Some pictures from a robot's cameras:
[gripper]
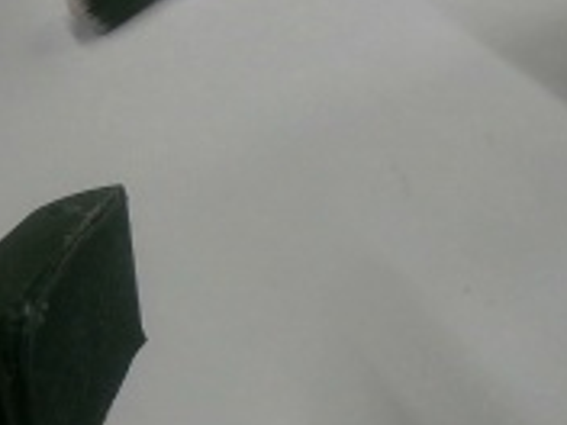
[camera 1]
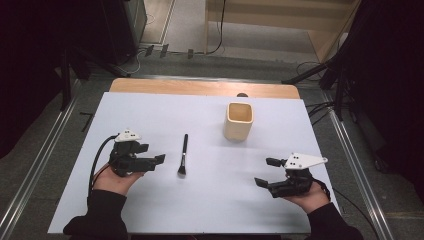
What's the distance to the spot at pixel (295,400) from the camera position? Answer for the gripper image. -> From the look of it, the spot at pixel (295,400) is 7.0 inches from the camera.
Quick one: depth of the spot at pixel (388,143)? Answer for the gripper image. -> From the look of it, the spot at pixel (388,143) is 9.1 inches from the camera.
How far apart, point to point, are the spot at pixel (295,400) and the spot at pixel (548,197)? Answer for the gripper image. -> distance from the spot at pixel (295,400) to the spot at pixel (548,197) is roughly 3.8 inches
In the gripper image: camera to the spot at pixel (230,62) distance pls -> The spot at pixel (230,62) has a depth from the camera of 10.8 inches.
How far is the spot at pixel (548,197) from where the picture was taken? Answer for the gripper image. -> From where the picture was taken, the spot at pixel (548,197) is about 8.1 inches away.
